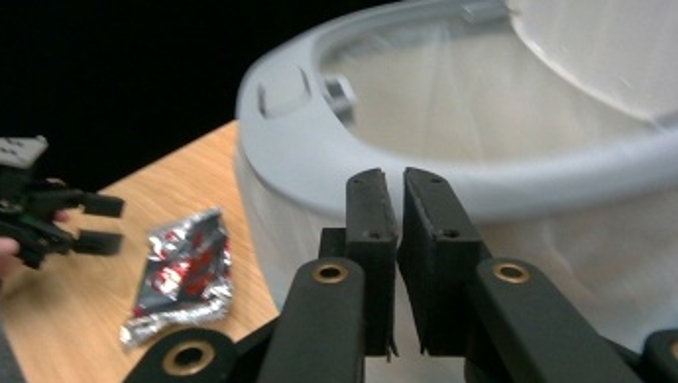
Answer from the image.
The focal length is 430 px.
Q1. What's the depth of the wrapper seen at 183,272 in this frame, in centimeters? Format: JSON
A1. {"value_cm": 44.7}

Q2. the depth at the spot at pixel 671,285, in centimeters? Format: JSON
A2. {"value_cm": 14.3}

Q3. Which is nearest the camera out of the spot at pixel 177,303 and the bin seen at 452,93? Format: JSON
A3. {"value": "bin seen at 452,93"}

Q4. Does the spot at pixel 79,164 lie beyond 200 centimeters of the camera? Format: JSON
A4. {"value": false}

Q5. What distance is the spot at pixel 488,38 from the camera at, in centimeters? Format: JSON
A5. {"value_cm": 26.8}

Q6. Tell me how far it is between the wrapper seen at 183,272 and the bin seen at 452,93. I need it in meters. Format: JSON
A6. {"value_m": 0.322}

